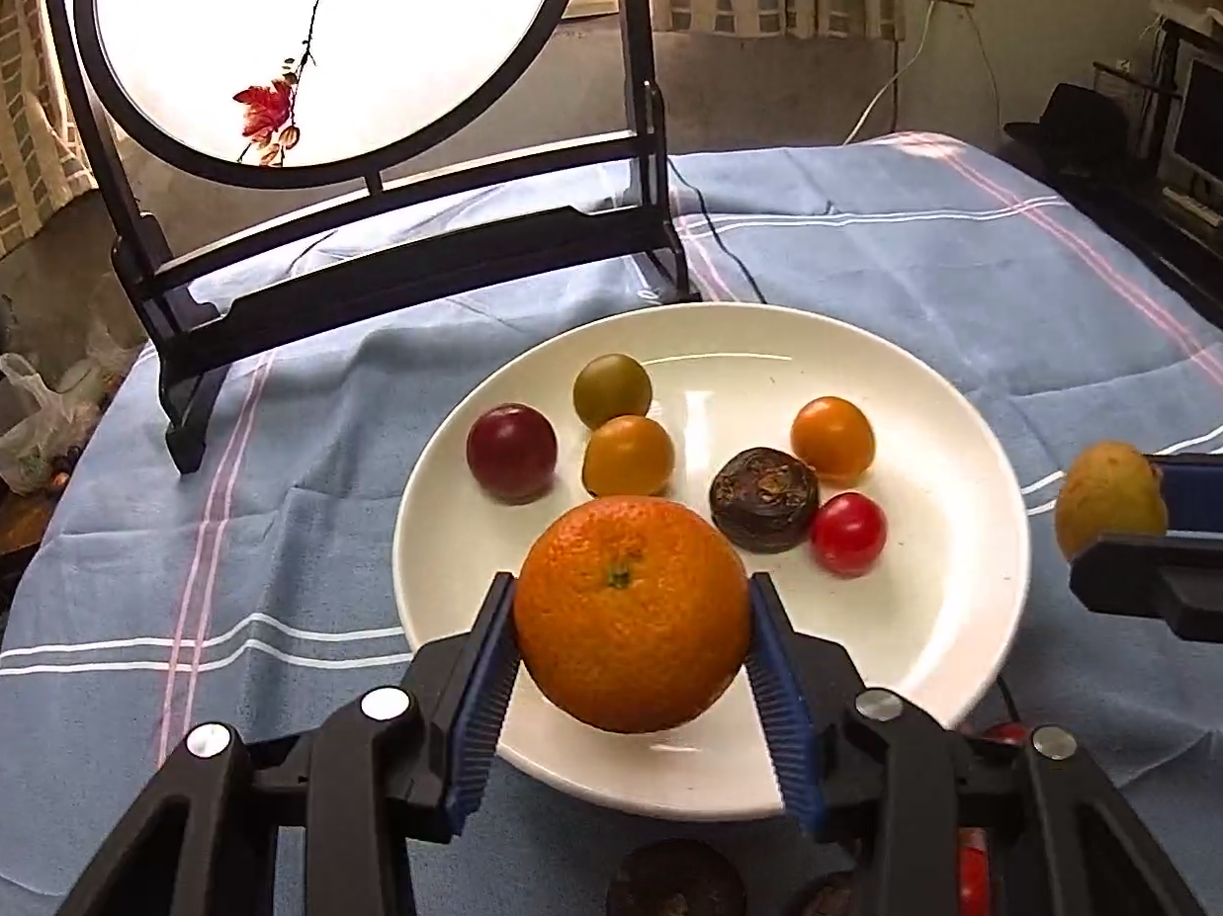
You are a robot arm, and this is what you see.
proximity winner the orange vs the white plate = orange
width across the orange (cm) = 4.1
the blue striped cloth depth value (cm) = 41.8
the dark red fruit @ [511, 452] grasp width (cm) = 4.1
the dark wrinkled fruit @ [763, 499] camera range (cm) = 23.0
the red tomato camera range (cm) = 21.3
